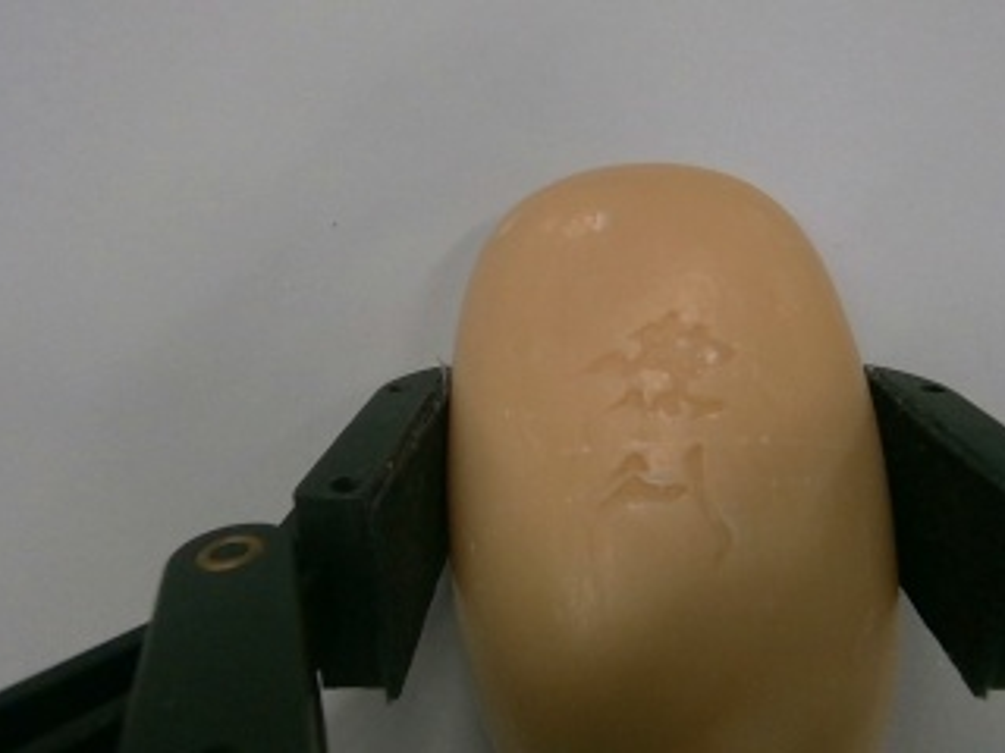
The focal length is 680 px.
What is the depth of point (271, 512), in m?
0.103
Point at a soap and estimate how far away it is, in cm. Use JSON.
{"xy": [673, 538], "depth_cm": 7.0}
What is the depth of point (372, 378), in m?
0.110
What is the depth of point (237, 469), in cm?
10.5
